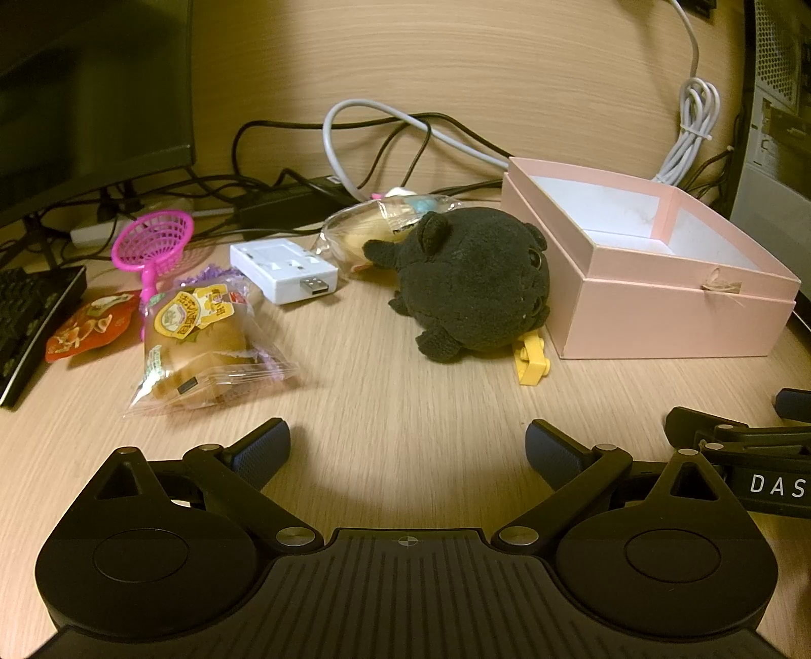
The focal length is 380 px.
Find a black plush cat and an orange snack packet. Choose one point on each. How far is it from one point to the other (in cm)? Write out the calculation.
Black plush cat: at (476, 284), depth ≈ 16.0 cm
Orange snack packet: at (90, 325), depth ≈ 18.3 cm
Gap in the image plane ≈ 23.7 cm
Depth gap = 18.3 - 16.0 = 2.3 cm
Total distance = √(gap in the image plane² + depth gap²) = √(23.7² + 2.3²) = 23.8 cm
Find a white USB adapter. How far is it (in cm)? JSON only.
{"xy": [284, 270], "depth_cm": 23.0}
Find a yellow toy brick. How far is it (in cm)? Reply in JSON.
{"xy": [531, 361], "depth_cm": 17.6}
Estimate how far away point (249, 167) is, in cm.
36.2
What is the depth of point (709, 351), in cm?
19.1
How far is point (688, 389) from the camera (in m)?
0.18
